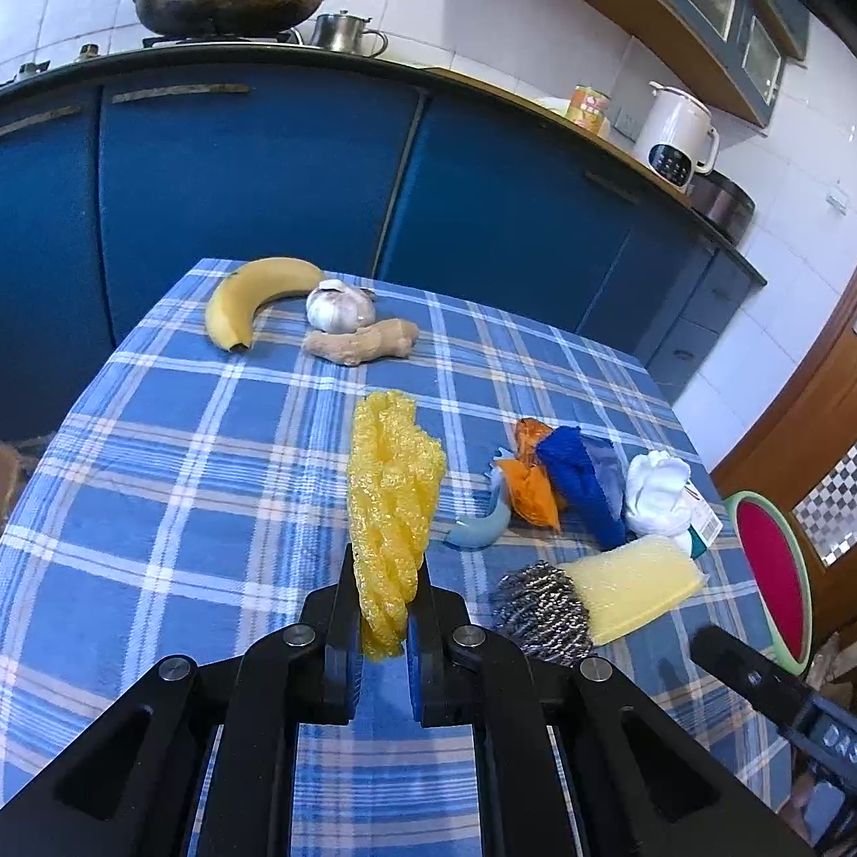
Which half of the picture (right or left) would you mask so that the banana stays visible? Right.
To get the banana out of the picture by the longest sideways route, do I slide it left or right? Right.
